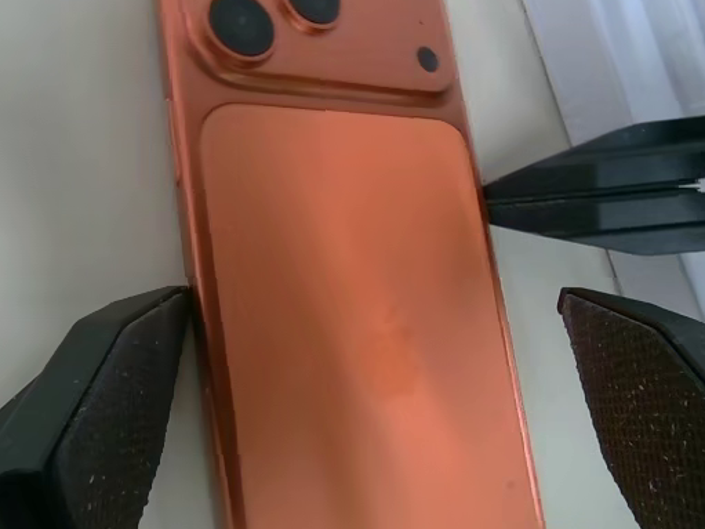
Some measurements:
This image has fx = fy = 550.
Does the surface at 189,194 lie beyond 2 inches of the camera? yep
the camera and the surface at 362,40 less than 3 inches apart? nope
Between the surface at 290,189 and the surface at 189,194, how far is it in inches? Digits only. 0.7
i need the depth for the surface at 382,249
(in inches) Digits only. 4.4
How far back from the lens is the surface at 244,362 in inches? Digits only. 3.6
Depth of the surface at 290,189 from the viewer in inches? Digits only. 3.9
